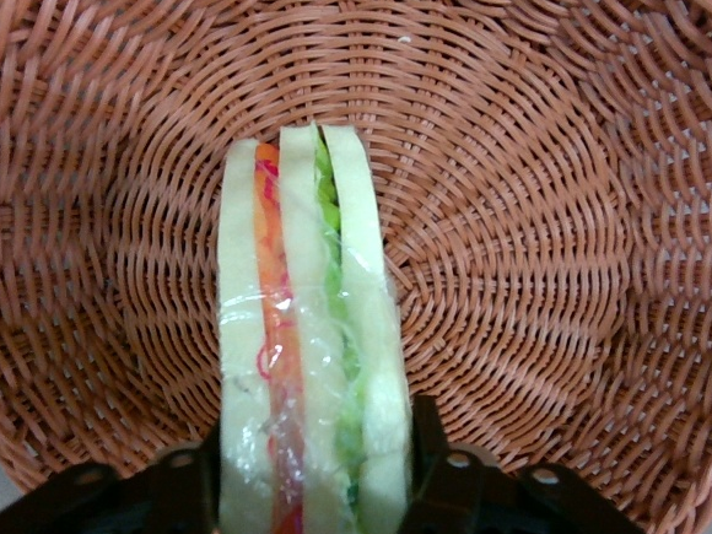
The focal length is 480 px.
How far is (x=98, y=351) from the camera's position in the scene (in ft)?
0.670

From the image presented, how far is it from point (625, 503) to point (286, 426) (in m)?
0.139

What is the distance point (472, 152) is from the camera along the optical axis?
7.05 inches

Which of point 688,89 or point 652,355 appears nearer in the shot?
point 688,89

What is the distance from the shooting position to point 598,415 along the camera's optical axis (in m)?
0.195

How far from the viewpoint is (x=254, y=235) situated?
0.138 meters

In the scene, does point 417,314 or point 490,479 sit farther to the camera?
point 417,314

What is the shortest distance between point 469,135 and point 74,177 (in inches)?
5.96

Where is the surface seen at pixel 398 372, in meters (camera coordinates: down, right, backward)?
(0.029, 0.012, -0.132)

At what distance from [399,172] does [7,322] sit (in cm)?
15.5

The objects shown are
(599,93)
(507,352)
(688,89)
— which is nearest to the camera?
(688,89)

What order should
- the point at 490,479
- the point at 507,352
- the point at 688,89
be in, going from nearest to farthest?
the point at 490,479
the point at 688,89
the point at 507,352

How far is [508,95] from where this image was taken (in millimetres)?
173

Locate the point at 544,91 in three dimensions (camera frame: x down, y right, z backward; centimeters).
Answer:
(-6.5, 7.0, -17.3)

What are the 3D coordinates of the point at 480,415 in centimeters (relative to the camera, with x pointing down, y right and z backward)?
(6.5, 5.5, -20.7)

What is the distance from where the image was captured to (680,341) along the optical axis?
17.2 cm

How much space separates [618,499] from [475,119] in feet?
0.508

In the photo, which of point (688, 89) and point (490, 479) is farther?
point (688, 89)

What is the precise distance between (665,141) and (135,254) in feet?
0.677

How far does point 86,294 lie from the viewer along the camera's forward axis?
0.201 meters

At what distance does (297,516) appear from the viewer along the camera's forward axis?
120 millimetres

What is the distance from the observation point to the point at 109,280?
0.677 ft

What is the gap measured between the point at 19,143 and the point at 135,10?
2.34 inches
